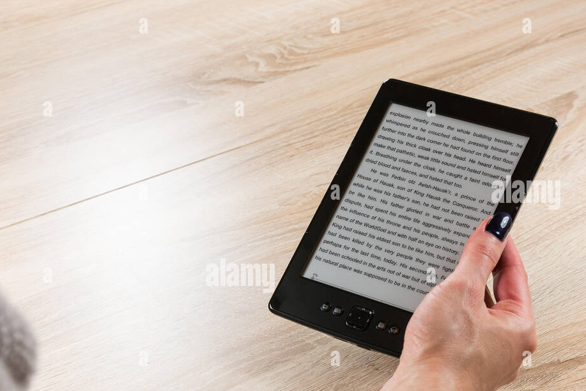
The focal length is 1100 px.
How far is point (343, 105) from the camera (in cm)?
79.8
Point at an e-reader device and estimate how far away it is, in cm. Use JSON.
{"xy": [406, 209], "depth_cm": 63.5}
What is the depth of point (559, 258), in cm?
67.9
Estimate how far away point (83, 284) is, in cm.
66.6
